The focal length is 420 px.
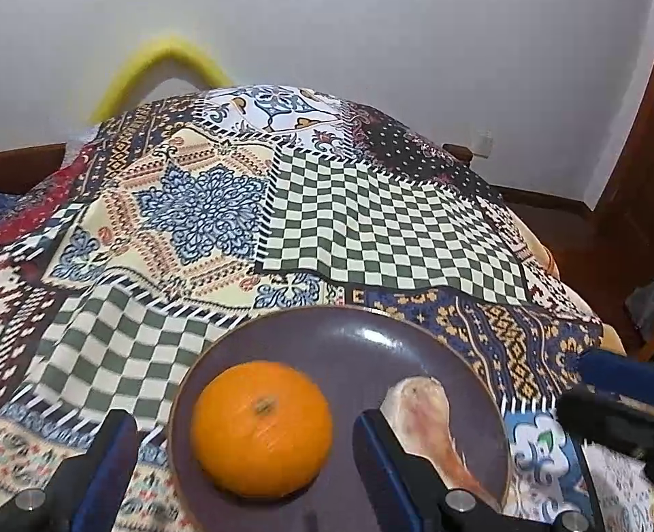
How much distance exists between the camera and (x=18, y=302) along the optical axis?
0.23 meters

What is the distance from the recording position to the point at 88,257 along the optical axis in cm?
29.4

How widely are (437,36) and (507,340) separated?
1.33 meters

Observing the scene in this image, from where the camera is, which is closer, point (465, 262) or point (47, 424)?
point (47, 424)

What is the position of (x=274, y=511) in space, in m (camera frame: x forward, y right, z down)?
(0.178, -0.022, 0.119)

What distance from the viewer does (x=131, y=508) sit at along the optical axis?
157 mm

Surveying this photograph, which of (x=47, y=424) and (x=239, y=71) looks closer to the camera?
(x=47, y=424)

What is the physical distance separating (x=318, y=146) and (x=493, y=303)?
265mm

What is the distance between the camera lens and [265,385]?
179 mm

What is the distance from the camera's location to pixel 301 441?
0.17 meters

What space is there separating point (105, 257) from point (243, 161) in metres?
0.18

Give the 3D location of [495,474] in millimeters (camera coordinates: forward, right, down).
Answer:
(202, 100, 112)

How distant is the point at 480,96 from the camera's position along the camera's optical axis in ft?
4.87

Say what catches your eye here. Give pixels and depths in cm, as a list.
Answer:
- brown plate (383,342): 27.5 cm
- round orange (262,428): 16.7 cm

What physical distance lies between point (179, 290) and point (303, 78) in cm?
118.8

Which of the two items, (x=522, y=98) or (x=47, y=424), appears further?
(x=522, y=98)

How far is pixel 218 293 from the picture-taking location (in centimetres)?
30.4

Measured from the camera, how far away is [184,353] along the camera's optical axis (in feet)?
0.80
